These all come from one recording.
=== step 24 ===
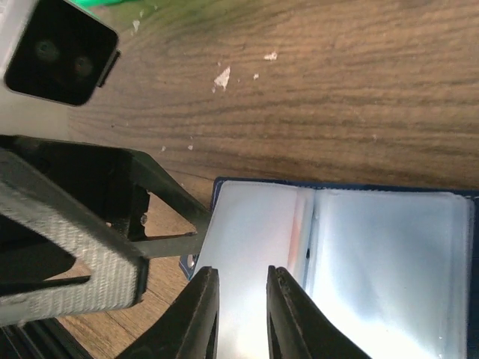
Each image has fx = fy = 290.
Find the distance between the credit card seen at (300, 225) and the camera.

Maybe 151 millimeters.

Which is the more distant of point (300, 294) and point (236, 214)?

Point (236, 214) is further.

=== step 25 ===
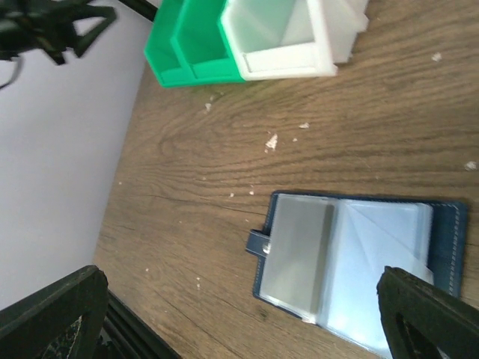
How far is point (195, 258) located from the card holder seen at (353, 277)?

It comes to 214 millimeters.

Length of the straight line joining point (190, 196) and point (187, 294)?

My estimate is 129 millimeters.

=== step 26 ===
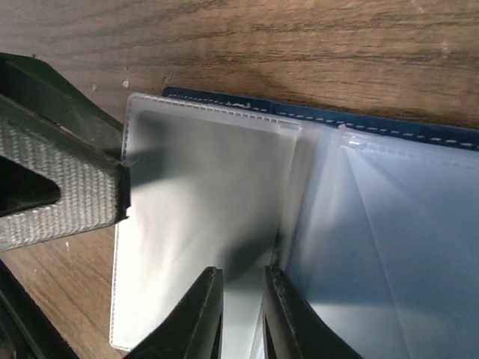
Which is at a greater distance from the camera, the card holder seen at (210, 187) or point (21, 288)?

It would be point (21, 288).

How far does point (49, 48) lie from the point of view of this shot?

Roughly 201 millimeters from the viewpoint.

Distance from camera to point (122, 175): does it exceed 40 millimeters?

yes

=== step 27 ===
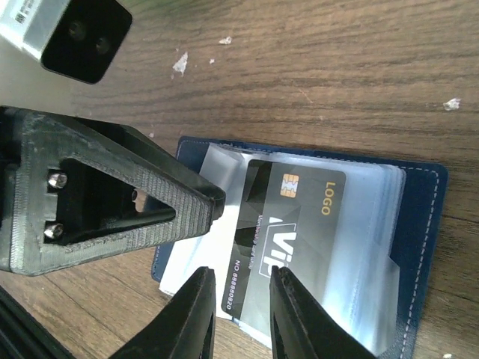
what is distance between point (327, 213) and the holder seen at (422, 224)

Approximately 38 millimeters.

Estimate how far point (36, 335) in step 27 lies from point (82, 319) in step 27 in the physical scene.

~89 millimeters

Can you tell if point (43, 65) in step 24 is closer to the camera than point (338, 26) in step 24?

yes

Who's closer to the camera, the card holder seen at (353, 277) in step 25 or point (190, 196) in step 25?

The nearer one is the card holder seen at (353, 277) in step 25.

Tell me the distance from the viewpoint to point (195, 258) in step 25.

Approximately 366 millimeters.

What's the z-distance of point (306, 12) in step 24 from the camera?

Approximately 191 millimeters.

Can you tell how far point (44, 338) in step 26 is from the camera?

Its depth is about 267 millimeters.

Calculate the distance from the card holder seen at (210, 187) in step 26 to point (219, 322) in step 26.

Somewhere around 41 millimeters.

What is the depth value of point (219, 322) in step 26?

Depth: 85 millimeters.

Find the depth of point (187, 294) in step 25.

361 millimeters.

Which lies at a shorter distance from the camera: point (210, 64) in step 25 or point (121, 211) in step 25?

That would be point (210, 64) in step 25.

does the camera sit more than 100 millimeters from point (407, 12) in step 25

yes

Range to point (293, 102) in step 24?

Roughly 185 millimeters from the viewpoint.

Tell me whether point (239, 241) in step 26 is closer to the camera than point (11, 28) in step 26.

yes

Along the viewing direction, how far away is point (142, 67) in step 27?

It's 249 millimeters away.

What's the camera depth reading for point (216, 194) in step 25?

The camera is 367 millimeters from point (216, 194) in step 25.

